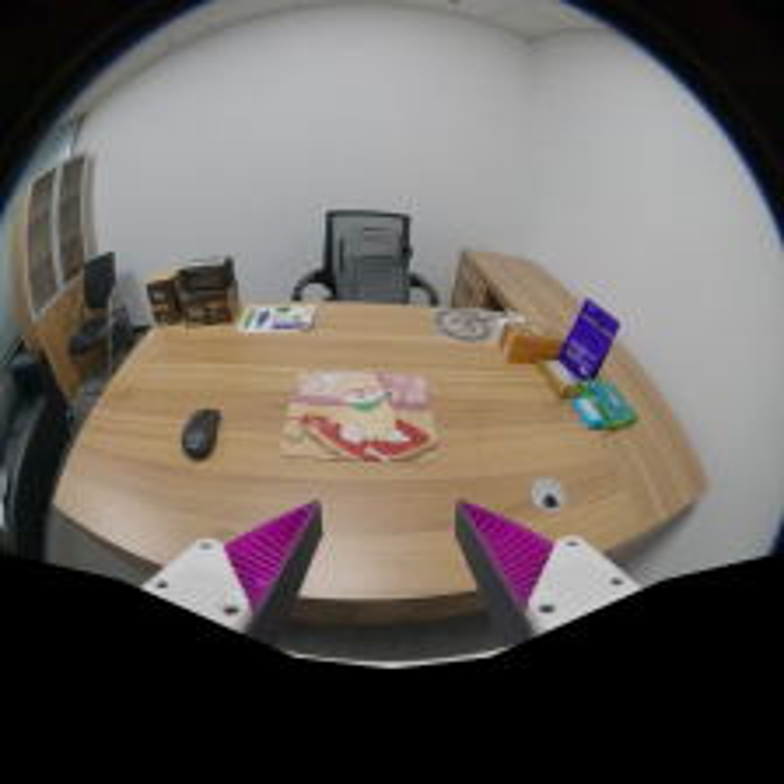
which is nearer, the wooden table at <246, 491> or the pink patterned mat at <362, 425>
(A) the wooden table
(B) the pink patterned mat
A
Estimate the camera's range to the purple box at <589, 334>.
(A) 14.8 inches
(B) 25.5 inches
B
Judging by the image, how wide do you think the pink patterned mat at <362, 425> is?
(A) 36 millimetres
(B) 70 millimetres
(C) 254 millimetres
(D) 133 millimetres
C
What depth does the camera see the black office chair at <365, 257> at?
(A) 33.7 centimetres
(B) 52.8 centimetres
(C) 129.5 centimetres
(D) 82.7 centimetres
C
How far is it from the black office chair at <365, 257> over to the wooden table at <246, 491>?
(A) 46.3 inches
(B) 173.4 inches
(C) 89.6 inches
A
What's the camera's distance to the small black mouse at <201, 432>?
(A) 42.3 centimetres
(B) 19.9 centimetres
A
